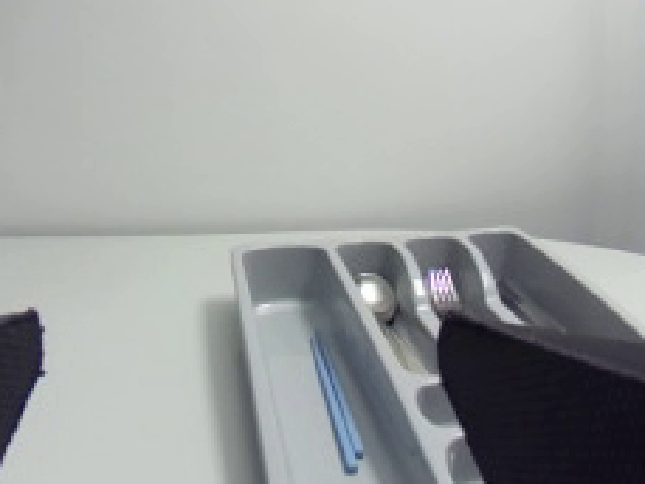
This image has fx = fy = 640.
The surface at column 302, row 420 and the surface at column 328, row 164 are 45.3 cm apart.
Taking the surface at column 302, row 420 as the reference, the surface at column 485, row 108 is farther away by 40.2 cm.
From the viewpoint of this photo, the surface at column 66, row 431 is 39.1 cm away.
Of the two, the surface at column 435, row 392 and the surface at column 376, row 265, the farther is the surface at column 376, row 265.
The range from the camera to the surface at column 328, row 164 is 81.6 cm.
